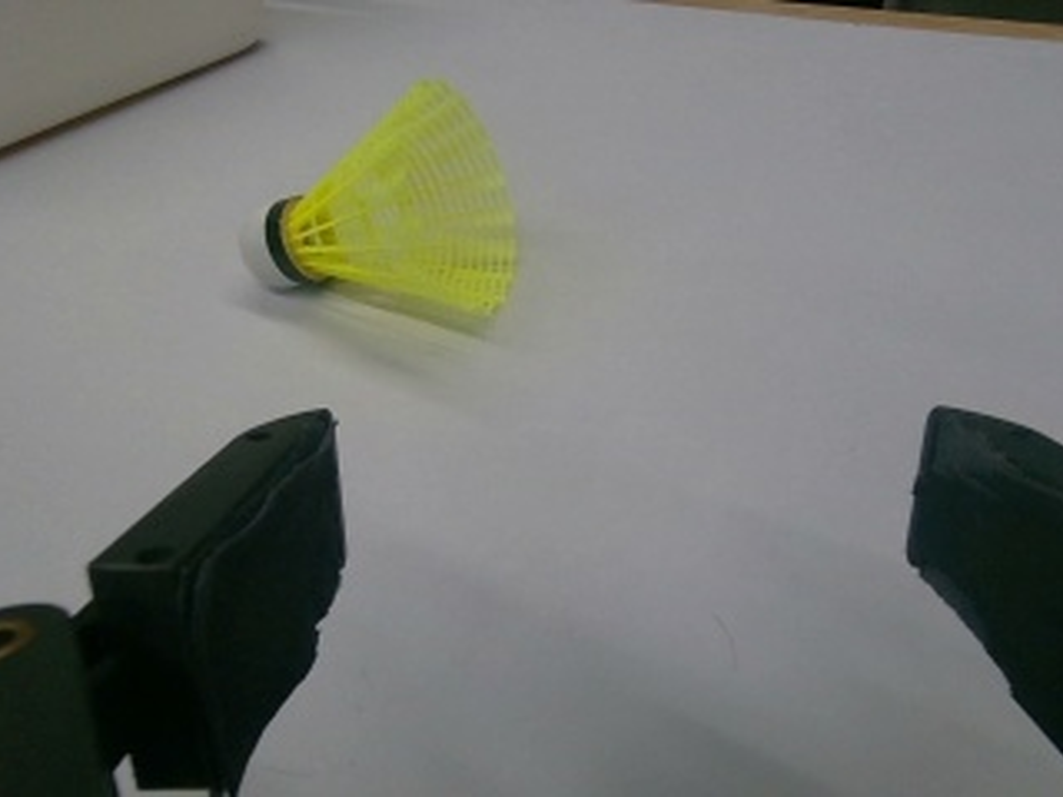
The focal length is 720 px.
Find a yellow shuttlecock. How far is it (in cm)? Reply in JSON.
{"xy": [400, 227], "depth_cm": 20.1}
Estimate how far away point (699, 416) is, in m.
0.180
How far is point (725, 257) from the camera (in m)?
0.230
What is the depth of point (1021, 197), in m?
0.247
